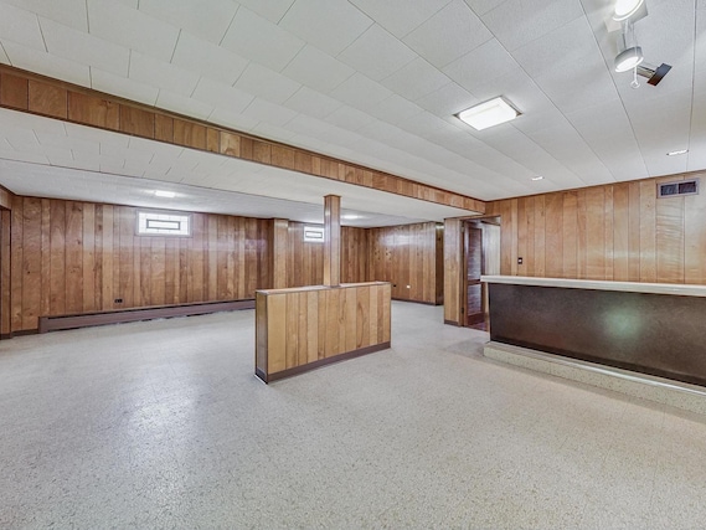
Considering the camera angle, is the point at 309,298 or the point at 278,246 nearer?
the point at 309,298

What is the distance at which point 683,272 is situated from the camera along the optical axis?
144 inches

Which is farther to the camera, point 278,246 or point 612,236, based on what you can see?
point 278,246

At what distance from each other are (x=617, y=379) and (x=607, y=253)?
6.74ft

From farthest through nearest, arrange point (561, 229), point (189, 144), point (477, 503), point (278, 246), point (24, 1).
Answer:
point (278, 246), point (561, 229), point (189, 144), point (477, 503), point (24, 1)

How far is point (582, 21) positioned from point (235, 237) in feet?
25.1

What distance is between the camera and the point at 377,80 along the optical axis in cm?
184

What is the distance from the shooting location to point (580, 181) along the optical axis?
13.4 feet

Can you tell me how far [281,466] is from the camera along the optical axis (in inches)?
79.3

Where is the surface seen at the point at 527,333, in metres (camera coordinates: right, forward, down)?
(2.30, 3.88, 0.89)

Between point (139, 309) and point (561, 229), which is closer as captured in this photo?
point (561, 229)

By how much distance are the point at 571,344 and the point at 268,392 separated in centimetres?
347

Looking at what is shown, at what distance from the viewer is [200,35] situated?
1.50m

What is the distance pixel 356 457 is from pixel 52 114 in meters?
2.93

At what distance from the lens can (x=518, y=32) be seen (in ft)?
4.69

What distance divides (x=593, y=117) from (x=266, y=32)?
7.84 ft

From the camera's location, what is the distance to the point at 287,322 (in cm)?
356

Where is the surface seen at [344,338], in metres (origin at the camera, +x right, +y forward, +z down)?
(-0.10, 4.09, 0.98)

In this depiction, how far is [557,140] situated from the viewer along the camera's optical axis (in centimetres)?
272

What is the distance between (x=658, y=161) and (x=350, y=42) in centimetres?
385

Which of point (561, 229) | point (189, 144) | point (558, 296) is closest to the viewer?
point (189, 144)

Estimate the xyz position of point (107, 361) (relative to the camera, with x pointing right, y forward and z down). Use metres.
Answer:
(-3.15, 4.10, 1.25)

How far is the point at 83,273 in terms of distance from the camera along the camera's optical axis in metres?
6.04
